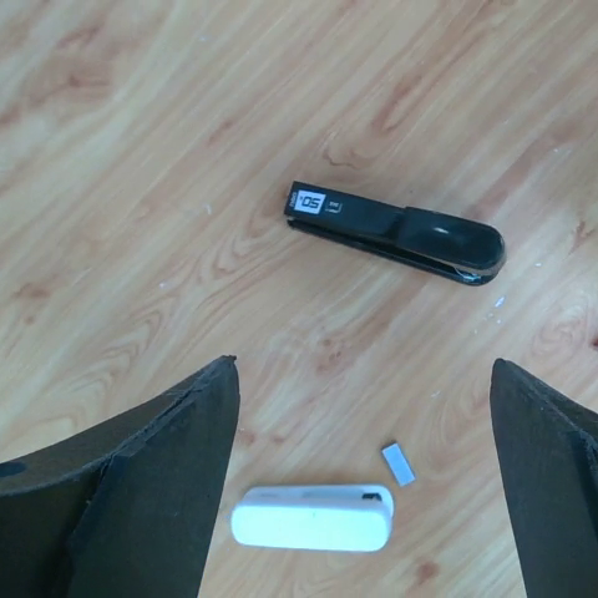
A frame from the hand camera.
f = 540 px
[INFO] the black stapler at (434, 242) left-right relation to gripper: right
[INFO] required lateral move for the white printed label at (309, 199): left
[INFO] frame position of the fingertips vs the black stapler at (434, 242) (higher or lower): lower
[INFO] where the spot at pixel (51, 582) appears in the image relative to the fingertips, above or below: below
